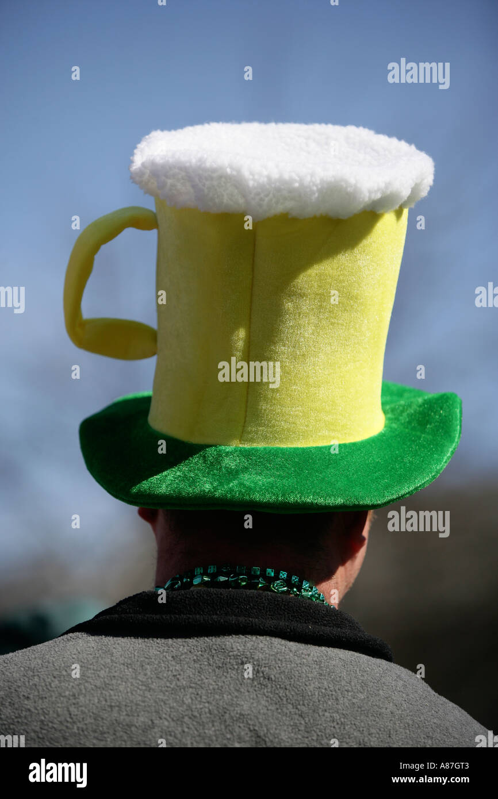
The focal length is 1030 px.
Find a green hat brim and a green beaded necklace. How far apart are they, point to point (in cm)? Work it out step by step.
Green hat brim: at (272, 468), depth ≈ 76.2 cm
Green beaded necklace: at (245, 581), depth ≈ 75.3 cm
Difference in the image plane ≈ 8.5 cm
Depth difference = 76.2 - 75.3 = 0.9 cm
Distance = √(difference in the image plane² + depth difference²) = √(8.5² + 0.9²) = 8.5 cm
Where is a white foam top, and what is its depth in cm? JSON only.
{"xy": [280, 170], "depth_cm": 72.2}
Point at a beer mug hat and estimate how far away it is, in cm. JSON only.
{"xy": [265, 325], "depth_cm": 76.8}
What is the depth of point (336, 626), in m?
0.744
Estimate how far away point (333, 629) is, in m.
0.739
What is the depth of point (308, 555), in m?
0.775
